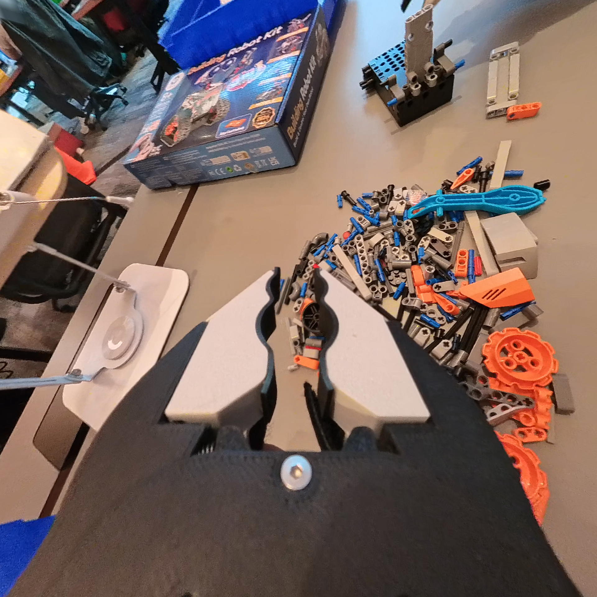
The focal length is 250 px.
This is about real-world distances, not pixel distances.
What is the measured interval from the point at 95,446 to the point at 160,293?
33.6 centimetres

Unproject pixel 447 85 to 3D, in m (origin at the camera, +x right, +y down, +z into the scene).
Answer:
(0.155, -0.221, 0.260)

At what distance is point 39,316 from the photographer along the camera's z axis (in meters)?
2.046

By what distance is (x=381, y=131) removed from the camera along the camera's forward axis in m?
0.300

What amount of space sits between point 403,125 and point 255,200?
201 millimetres

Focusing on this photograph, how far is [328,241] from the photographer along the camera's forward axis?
0.276 metres

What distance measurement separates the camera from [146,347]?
329 millimetres

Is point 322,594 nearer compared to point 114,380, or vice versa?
point 322,594

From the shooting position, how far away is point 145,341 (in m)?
0.334

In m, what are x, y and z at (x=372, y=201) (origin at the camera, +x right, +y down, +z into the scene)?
(0.078, -0.103, 0.267)

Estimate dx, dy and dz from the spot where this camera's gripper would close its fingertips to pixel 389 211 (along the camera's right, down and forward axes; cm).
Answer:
(9.0, -7.1, 9.8)

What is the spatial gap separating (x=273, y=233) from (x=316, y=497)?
295mm

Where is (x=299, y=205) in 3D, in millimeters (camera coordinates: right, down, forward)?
(1, -116, 312)

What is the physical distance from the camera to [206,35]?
0.412 m

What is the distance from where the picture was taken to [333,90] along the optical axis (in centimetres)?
36.2

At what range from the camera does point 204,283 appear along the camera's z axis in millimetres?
333

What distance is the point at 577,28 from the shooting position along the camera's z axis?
9.57 inches

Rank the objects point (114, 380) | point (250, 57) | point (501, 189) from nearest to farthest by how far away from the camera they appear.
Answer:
point (501, 189)
point (114, 380)
point (250, 57)

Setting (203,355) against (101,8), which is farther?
(101,8)

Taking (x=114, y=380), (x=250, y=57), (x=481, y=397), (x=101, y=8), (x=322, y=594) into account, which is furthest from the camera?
(x=101, y=8)

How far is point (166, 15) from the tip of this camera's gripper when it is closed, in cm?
515.4

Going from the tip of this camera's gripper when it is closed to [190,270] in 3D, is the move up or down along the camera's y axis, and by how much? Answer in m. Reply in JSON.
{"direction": "up", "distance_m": 0.025}

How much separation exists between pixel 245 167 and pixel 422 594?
16.05 inches

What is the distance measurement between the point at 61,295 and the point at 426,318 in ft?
4.376

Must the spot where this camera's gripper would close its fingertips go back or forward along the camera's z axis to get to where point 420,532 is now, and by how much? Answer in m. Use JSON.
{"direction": "back", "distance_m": 0.110}
